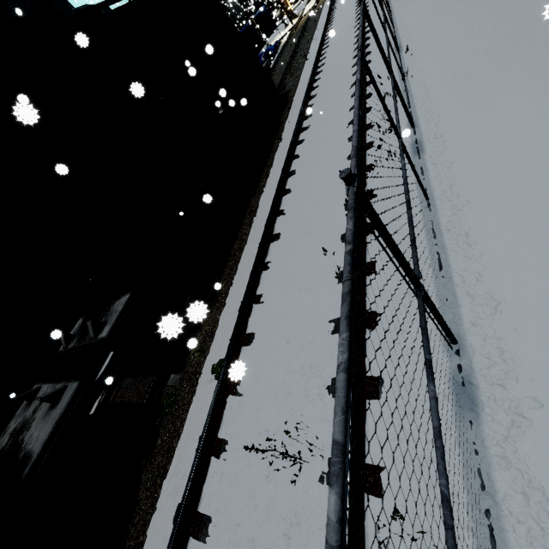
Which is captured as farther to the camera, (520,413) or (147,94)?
(147,94)

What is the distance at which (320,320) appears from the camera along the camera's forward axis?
372cm

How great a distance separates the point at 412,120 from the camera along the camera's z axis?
4852mm

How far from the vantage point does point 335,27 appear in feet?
46.0

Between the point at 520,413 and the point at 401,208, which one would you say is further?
the point at 401,208

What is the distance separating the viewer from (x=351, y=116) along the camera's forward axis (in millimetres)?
6742

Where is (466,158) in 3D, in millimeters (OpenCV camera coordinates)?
(2664, -1615, 3814)

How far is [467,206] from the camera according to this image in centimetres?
337

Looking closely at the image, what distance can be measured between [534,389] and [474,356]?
0.42 meters

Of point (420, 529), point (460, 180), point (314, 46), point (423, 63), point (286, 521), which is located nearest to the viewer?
point (420, 529)

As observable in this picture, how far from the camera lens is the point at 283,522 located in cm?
260

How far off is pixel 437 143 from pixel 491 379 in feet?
12.1

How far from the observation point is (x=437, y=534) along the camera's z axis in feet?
6.31

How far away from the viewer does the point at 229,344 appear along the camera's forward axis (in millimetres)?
4375

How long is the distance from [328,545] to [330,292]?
3.35 metres

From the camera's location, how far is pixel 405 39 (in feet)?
24.8

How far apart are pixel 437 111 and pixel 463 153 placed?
59.6 inches

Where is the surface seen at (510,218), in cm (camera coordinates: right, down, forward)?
(254, -60, 295)

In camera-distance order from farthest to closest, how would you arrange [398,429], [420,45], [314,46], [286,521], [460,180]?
[314,46] → [420,45] → [460,180] → [286,521] → [398,429]

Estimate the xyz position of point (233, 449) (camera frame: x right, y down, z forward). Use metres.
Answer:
(-0.51, 2.19, 3.43)

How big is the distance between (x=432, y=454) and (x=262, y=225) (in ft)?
17.7

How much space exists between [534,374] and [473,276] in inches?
40.3

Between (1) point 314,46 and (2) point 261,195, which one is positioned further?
(1) point 314,46
